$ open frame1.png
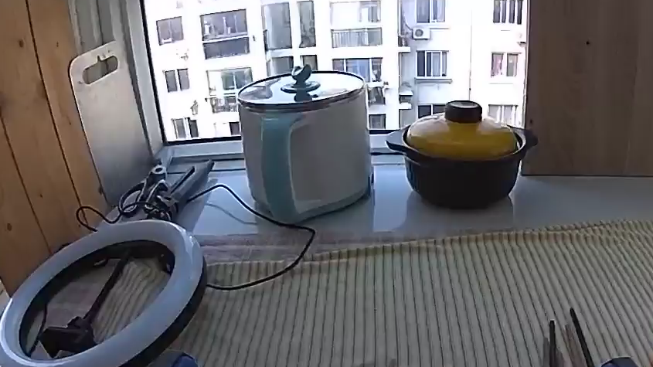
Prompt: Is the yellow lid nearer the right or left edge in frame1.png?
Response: right

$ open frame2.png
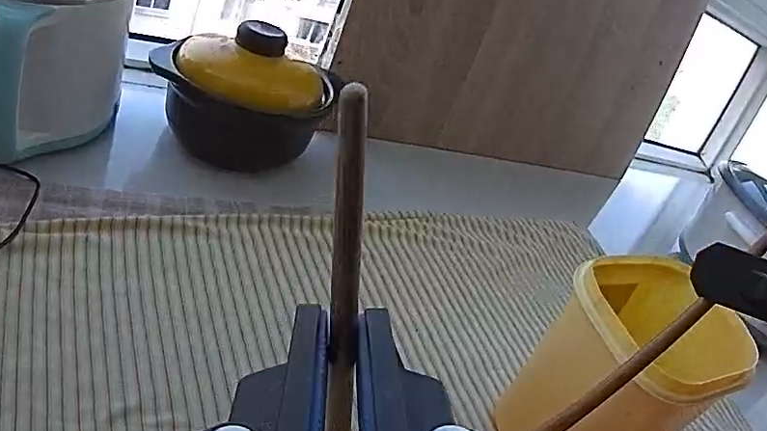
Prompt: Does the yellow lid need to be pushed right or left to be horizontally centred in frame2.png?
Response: right

